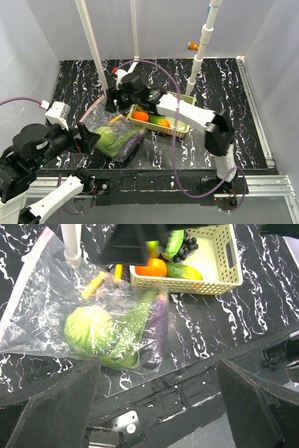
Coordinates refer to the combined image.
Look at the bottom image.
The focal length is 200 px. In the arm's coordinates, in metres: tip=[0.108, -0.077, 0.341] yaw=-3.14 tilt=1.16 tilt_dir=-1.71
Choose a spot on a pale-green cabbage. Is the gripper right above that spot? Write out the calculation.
Pale-green cabbage: pixel (88, 329)
Going straight down, the gripper lands at: (113, 381)
Error right in the image ≈ -0.059 m
Error up in the image ≈ 0.093 m
Image right, in the arm's axes = (cos(yaw), sin(yaw)) = (cos(-3.14), sin(-3.14)) = (-1.000, -0.002)
Image up, in the arm's axes = (-sin(yaw), cos(yaw)) = (0.002, -1.000)
Move = error right * image right + error up * image up = -0.059 * (-1.000, -0.002) + 0.093 * (0.002, -1.000) = (0.059, -0.093) m
New position = tip + move = (0.108, -0.077) + (0.059, -0.093) = (0.167, -0.170) m
Length of the move = sqrt(0.059^2 + (-0.093)^2) = 0.110 m
Lined up (within 0.02 m)? 0.110 >= 0.02, so no
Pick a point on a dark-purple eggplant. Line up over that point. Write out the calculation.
Dark-purple eggplant: pixel (155, 329)
Going straight down, the gripper lands at: (113, 381)
Error right in the image ≈ 0.077 m
Error up in the image ≈ 0.109 m
Image right, in the arm's axes = (cos(yaw), sin(yaw)) = (cos(-3.14), sin(-3.14)) = (-1.000, -0.002)
Image up, in the arm's axes = (-sin(yaw), cos(yaw)) = (0.002, -1.000)
Move = error right * image right + error up * image up = 0.077 * (-1.000, -0.002) + 0.109 * (0.002, -1.000) = (-0.077, -0.109) m
New position = tip + move = (0.108, -0.077) + (-0.077, -0.109) = (0.031, -0.186) m
Length of the move = sqrt((-0.077)^2 + (-0.109)^2) = 0.133 m
Already lined up (within 0.02 m)? 0.133 >= 0.02, so no
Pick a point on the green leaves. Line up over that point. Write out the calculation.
Green leaves: pixel (127, 333)
Going straight down, the gripper lands at: (113, 381)
Error right in the image ≈ 0.018 m
Error up in the image ≈ 0.095 m
Image right, in the arm's axes = (cos(yaw), sin(yaw)) = (cos(-3.14), sin(-3.14)) = (-1.000, -0.002)
Image up, in the arm's axes = (-sin(yaw), cos(yaw)) = (0.002, -1.000)
Move = error right * image right + error up * image up = 0.018 * (-1.000, -0.002) + 0.095 * (0.002, -1.000) = (-0.018, -0.095) m
New position = tip + move = (0.108, -0.077) + (-0.018, -0.095) = (0.090, -0.172) m
Length of the move = sqrt((-0.018)^2 + (-0.095)^2) = 0.097 m
Already lined up (within 0.02 m)? 0.097 >= 0.02, so no
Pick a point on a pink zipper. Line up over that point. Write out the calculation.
Pink zipper: pixel (18, 284)
Going straight down, the gripper lands at: (113, 381)
Error right in the image ≈ -0.198 m
Error up in the image ≈ 0.176 m
Image right, in the arm's axes = (cos(yaw), sin(yaw)) = (cos(-3.14), sin(-3.14)) = (-1.000, -0.002)
Image up, in the arm's axes = (-sin(yaw), cos(yaw)) = (0.002, -1.000)
Move = error right * image right + error up * image up = -0.198 * (-1.000, -0.002) + 0.176 * (0.002, -1.000) = (0.198, -0.176) m
New position = tip + move = (0.108, -0.077) + (0.198, -0.176) = (0.306, -0.253) m
Length of the move = sqrt(0.198^2 + (-0.176)^2) = 0.265 m
Already lined up (within 0.02 m)? 0.265 >= 0.02, so no
